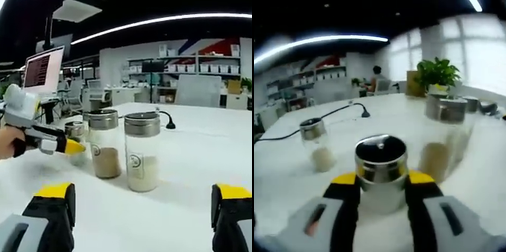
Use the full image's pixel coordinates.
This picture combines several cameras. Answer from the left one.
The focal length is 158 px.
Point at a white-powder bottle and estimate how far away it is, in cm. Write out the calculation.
Position in the image: (142, 153)
Edge pixels: (125, 151), (156, 151)
Span in the image = 156 − 125 = 31 px
Real span ≈ 4.7 cm
Depth = focal length × real span ÷ span in the image = 158 × 4.7 ÷ 31 = 24.0 cm
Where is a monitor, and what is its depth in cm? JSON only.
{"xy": [44, 67], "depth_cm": 64.3}
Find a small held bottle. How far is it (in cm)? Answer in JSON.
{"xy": [77, 132], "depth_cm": 30.8}
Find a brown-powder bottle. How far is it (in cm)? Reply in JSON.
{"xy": [104, 145], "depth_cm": 25.9}
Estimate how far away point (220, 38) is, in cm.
432.3
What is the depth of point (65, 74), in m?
4.74
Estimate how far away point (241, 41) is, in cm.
391.4
